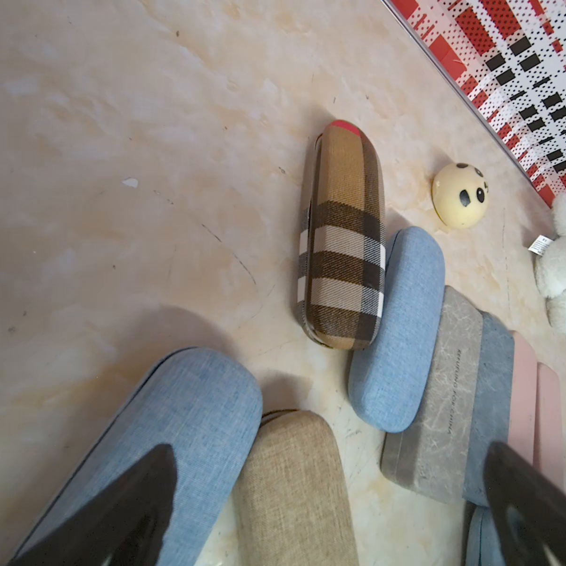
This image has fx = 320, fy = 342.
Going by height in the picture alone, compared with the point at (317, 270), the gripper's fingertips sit lower.
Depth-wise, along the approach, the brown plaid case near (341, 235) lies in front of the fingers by 0.135 meters.
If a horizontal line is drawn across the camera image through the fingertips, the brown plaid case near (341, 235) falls above it.
